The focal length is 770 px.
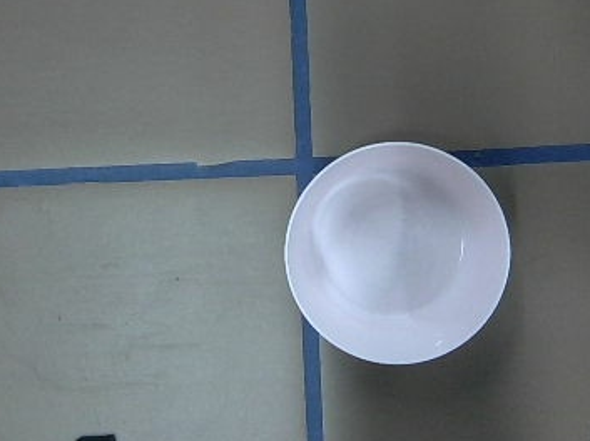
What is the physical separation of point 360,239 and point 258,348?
3.52 inches

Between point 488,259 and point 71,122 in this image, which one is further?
point 71,122

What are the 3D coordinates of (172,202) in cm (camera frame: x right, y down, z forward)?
(-7.2, -1.1, 45.9)

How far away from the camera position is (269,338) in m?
0.47

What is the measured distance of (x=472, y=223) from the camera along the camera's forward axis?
1.430ft

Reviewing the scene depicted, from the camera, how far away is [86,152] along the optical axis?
458 mm

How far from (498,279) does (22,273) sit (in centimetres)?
27.8

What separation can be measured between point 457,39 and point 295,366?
21.5 centimetres

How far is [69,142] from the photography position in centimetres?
45.8

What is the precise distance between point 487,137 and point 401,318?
0.12 m

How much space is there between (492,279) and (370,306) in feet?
0.24

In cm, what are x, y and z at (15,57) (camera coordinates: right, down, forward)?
(-16.6, -9.7, 45.4)

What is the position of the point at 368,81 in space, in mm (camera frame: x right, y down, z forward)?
(43, -81, 446)

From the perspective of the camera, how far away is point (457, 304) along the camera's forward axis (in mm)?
438

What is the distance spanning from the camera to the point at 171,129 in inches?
17.89

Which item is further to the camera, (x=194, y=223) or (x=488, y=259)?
(x=194, y=223)

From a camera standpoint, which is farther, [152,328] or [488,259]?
[152,328]

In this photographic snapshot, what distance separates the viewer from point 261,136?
452 mm

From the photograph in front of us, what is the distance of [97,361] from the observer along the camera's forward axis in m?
0.47

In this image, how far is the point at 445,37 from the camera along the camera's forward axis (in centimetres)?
44.1

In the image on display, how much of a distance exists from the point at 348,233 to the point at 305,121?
0.07 metres
